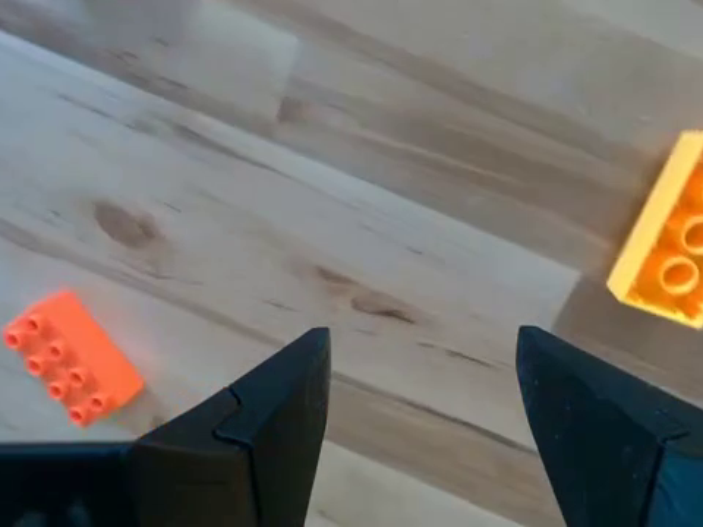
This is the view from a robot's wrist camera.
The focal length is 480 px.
Operator: If you measured the orange block at 57,337 with a tape, what would you get along its longest side?
1) 33 millimetres
2) 63 millimetres
Robot: 2
